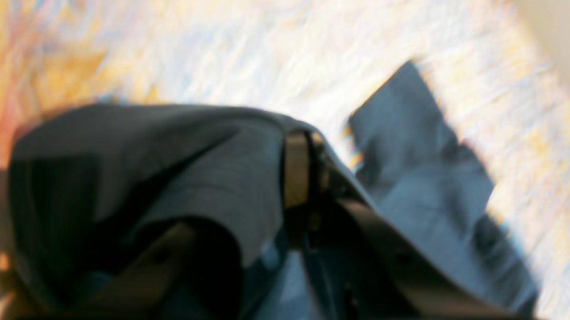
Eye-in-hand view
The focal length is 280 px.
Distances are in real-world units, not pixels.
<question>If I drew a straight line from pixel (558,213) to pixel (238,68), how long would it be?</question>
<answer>approximately 62.1 cm</answer>
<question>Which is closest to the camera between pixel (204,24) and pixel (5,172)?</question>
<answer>pixel (5,172)</answer>
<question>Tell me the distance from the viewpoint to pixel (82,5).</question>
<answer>approximately 20.3 cm</answer>
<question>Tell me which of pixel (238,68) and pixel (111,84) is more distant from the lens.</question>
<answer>pixel (238,68)</answer>
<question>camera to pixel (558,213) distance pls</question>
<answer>approximately 49.6 cm</answer>
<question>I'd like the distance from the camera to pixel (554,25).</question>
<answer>approximately 47.9 cm</answer>
